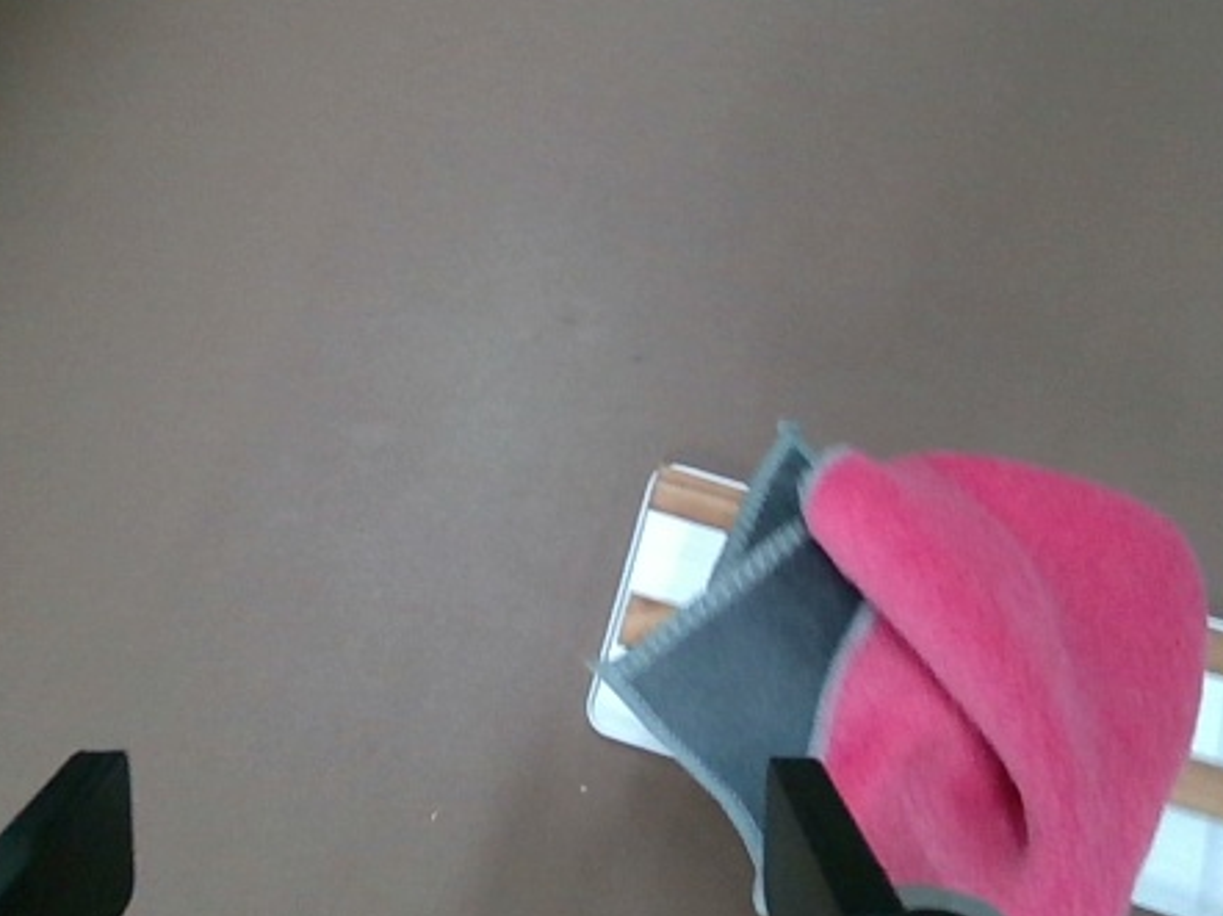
(1) How wide is the pink towel, for grasping purposes, in centimeters?
Solution: ~9.2 centimeters
(2) Work out how far the pink towel is from the camera's viewpoint. Use centimeters.
Solution: ~22.5 centimeters
